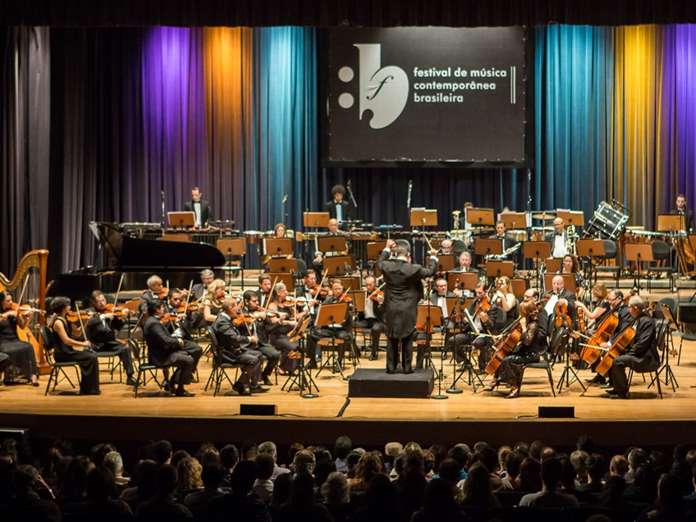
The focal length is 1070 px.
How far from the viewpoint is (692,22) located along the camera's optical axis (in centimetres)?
1217

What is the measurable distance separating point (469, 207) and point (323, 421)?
6.88 meters

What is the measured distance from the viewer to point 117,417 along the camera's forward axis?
10379 millimetres

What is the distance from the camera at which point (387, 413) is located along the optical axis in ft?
34.7

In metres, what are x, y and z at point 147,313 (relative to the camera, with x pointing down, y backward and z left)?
(0.61, -12.49, 2.31)

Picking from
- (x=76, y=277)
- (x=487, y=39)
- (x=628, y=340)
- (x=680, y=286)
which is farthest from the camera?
(x=487, y=39)

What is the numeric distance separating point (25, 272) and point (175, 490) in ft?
24.2

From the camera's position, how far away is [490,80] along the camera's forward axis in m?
19.2

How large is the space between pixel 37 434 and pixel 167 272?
13.7ft

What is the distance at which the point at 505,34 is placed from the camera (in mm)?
19216

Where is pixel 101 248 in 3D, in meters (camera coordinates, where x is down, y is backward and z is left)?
(-0.23, -19.55, 4.44)

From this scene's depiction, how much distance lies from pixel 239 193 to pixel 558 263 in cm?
780

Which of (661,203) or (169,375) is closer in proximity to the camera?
(169,375)

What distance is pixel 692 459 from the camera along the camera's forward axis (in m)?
7.18

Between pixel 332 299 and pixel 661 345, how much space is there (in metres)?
3.90

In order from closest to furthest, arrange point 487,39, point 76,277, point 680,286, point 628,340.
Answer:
point 628,340
point 76,277
point 680,286
point 487,39

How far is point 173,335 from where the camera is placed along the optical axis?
11700 mm

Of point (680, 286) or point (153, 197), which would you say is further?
point (153, 197)

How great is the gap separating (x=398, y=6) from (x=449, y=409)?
487 centimetres

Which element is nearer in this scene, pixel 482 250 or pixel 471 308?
pixel 471 308

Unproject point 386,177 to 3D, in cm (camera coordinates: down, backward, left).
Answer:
(-158, -2028, -74)

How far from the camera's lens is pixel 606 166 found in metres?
19.6

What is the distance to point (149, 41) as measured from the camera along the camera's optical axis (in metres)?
20.2
